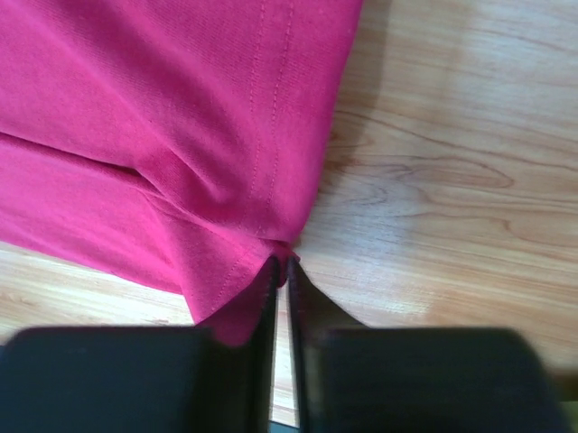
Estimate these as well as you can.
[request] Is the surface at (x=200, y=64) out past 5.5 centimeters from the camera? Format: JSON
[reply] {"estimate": true}
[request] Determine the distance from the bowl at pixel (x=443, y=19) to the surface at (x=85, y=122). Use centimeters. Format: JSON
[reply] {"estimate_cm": null}
